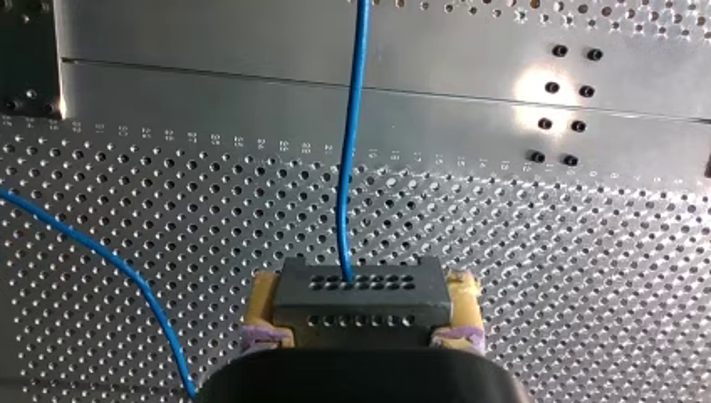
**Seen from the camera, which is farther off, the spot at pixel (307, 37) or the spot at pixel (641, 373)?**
The spot at pixel (641, 373) is the more distant one.

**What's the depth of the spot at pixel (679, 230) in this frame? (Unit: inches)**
Approximately 18.8 inches.

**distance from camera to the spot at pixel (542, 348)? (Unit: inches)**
Roughly 20.3 inches.

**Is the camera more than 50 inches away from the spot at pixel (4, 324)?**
no

